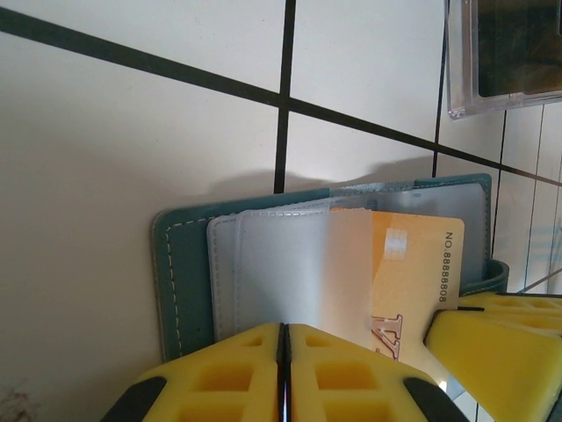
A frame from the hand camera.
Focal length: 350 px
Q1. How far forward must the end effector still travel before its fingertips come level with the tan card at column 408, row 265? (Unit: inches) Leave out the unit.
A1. 1.2

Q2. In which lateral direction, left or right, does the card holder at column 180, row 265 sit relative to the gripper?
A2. left

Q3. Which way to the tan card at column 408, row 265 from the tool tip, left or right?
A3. right

